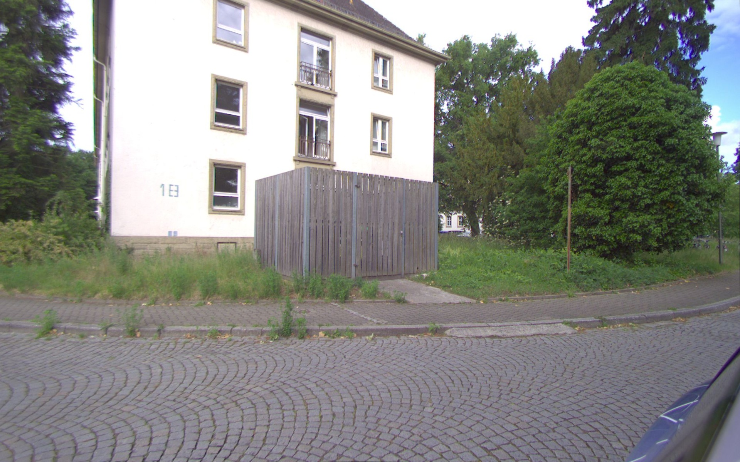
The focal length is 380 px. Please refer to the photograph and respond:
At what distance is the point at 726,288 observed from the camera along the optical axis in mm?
10237

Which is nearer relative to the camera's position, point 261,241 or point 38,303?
point 38,303

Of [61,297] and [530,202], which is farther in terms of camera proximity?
[530,202]

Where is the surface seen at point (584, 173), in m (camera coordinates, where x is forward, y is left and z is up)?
(12.80, -7.34, 1.72)

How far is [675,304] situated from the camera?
25.6ft

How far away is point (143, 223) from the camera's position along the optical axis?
14.8m

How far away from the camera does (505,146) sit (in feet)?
77.4

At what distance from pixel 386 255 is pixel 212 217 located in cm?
977

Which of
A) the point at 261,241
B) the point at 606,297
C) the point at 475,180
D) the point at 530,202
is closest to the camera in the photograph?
the point at 606,297

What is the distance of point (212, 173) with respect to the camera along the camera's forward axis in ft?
53.8

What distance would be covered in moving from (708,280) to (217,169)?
20140mm

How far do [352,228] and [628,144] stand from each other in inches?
359

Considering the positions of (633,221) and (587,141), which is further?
(587,141)

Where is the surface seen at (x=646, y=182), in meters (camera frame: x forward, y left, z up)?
(11.91, -8.78, 1.33)

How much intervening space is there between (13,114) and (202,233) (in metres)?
6.85

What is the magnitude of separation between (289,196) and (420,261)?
152 inches

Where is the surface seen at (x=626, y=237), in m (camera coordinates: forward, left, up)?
(12.19, -8.33, -0.33)

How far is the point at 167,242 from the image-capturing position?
1523 cm

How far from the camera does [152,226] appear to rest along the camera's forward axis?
14974mm

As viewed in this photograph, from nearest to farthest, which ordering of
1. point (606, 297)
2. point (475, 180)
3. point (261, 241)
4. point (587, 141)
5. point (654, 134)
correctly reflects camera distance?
point (606, 297), point (261, 241), point (654, 134), point (587, 141), point (475, 180)

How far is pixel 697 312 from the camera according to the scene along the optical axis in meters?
7.50

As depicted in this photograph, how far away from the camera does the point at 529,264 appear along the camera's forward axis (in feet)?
35.0

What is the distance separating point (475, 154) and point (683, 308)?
1809 centimetres
